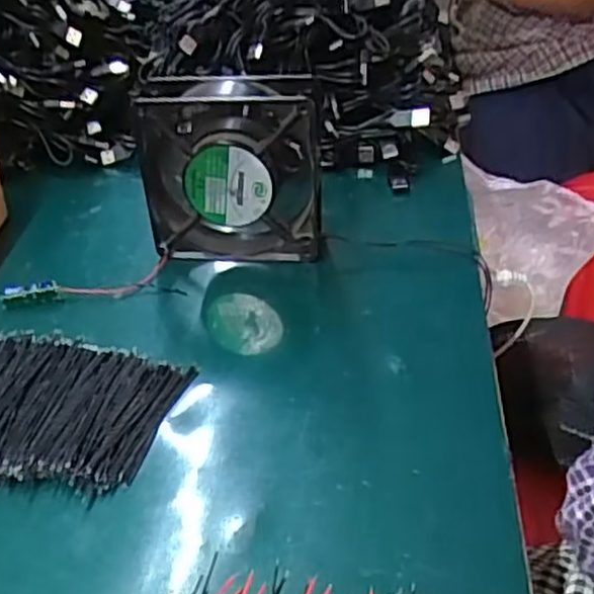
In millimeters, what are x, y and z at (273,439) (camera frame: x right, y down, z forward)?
(-13, 79, 397)

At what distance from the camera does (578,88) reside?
1065mm

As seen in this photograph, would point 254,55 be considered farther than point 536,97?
No

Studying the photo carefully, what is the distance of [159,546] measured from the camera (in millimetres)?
341

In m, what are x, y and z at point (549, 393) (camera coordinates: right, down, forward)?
(0.221, 0.086, 0.652)

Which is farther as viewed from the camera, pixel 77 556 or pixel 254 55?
pixel 254 55

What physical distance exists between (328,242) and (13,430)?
256 mm

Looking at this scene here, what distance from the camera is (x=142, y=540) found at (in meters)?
0.34

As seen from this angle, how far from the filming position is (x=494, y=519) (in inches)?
13.71

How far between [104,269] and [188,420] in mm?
182

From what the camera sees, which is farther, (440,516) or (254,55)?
(254,55)

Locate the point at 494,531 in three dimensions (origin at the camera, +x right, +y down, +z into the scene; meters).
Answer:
(0.093, 0.111, 0.342)

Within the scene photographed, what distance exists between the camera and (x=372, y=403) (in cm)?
41.1

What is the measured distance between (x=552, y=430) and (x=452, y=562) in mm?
338

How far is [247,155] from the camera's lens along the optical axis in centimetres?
49.3

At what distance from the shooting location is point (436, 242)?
1.773ft

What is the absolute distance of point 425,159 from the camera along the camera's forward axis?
0.63 meters

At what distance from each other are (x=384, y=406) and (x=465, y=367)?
0.06 meters

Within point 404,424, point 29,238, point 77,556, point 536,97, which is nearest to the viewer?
point 77,556

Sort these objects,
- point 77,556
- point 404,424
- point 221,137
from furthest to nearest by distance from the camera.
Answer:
point 221,137, point 404,424, point 77,556

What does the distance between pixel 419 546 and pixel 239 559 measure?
3.33 inches

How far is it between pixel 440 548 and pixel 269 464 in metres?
0.10

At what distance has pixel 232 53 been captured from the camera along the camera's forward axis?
2.075 feet
